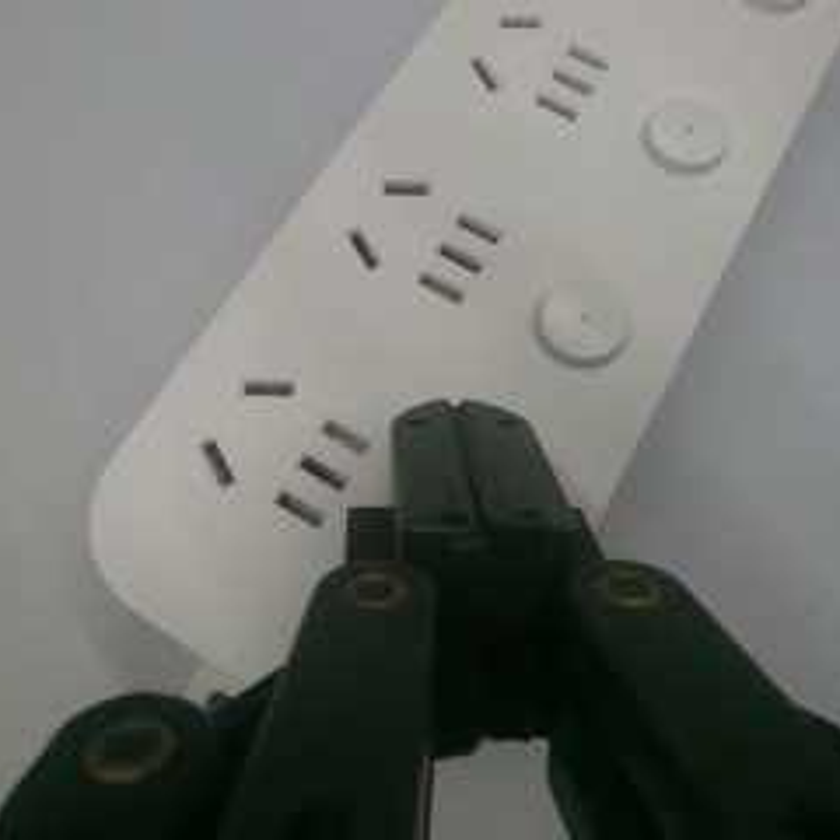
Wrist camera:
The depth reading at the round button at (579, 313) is 12 centimetres.
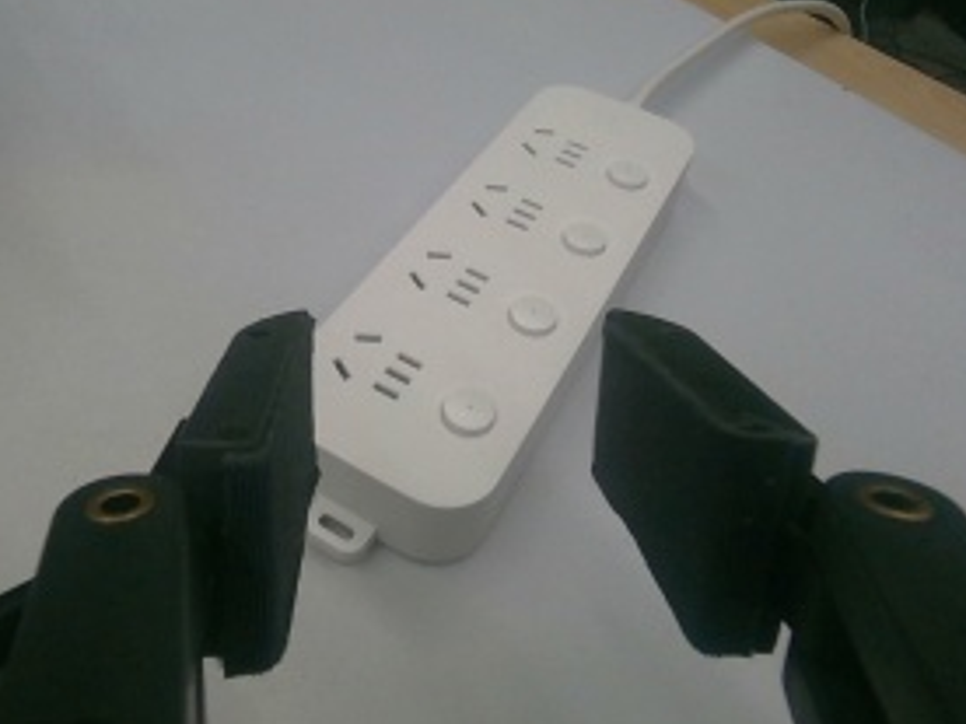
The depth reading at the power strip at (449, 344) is 22 centimetres.
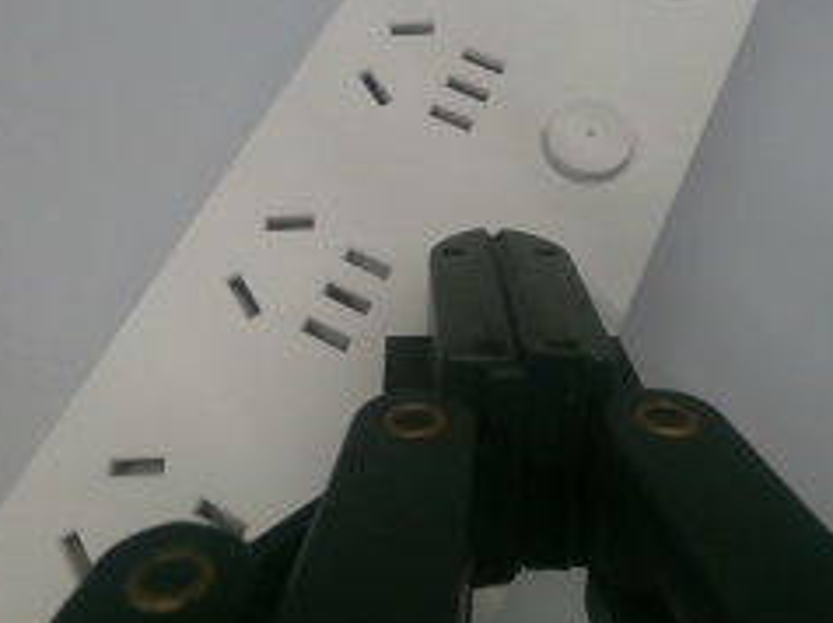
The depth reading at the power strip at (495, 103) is 13 centimetres.
